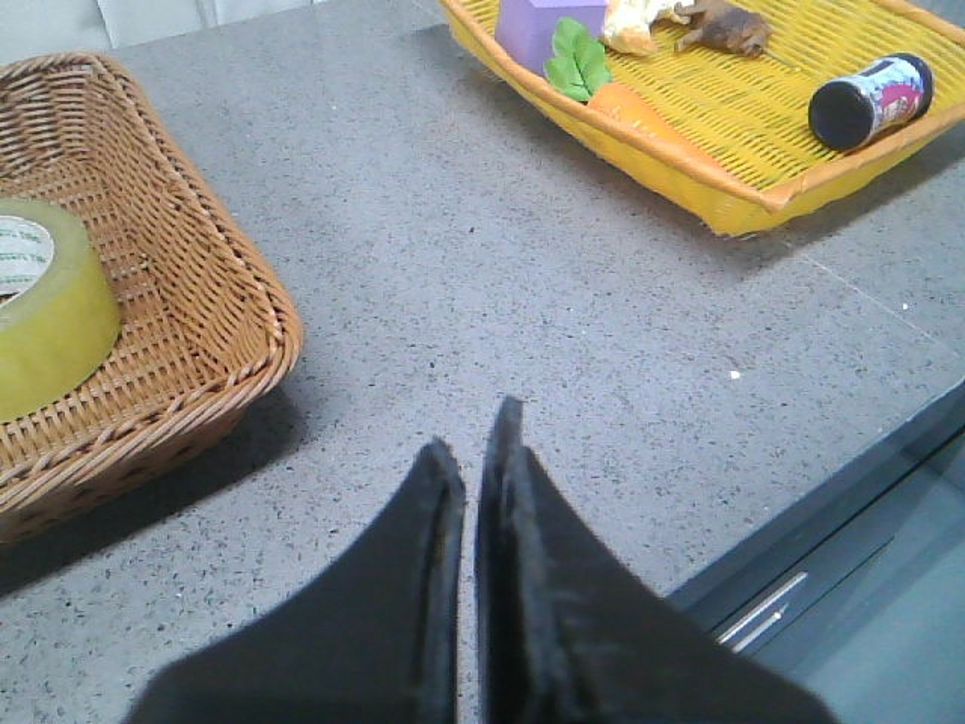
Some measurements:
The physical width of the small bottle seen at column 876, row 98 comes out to 4.1 centimetres.
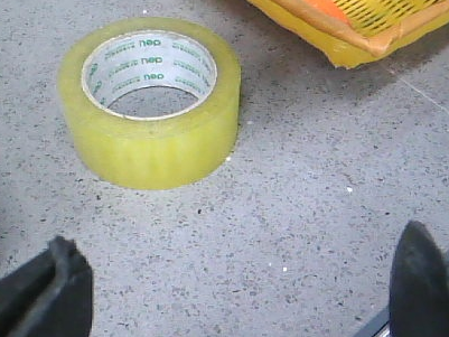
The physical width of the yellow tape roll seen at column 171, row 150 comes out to 10.1 centimetres.
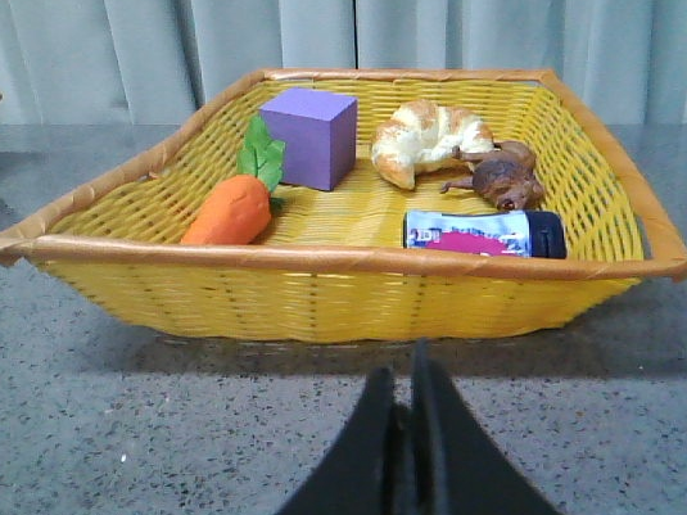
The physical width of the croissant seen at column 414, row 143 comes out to 6.1 centimetres.
